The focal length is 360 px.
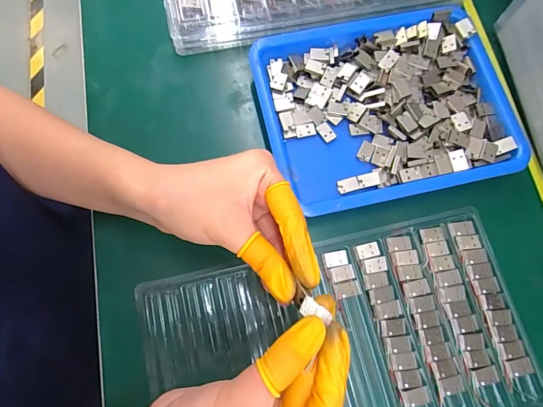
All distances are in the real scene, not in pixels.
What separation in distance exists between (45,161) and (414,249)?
291 millimetres

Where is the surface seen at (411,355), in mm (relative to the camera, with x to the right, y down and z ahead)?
(108, 118, 280)

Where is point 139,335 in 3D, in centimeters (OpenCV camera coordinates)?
(-10.4, 10.4, 28.4)

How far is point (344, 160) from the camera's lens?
1.059 feet

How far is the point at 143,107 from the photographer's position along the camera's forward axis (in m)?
0.337

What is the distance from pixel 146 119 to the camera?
13.11 inches

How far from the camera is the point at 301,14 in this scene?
35.1 centimetres

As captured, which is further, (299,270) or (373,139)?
(373,139)

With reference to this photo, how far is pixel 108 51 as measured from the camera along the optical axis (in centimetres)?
35.7

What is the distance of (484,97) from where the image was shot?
32.5 cm

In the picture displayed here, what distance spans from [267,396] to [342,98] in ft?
0.844

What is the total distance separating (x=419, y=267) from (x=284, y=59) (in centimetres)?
22.3

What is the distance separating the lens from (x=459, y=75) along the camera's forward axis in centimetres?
33.1

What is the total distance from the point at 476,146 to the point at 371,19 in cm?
15.1

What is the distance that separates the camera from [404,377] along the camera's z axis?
0.896 feet

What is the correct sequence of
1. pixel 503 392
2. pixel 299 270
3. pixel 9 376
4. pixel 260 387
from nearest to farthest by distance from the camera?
pixel 260 387
pixel 299 270
pixel 9 376
pixel 503 392

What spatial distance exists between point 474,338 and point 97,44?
1.417ft

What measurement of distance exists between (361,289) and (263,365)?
0.134 meters

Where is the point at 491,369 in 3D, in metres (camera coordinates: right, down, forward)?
(0.168, 0.127, 0.278)

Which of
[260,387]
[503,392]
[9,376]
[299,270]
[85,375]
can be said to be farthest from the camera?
[85,375]

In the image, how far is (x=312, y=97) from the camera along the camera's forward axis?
0.331 meters

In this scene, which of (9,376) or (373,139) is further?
(373,139)

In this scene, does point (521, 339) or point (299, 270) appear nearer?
point (299, 270)
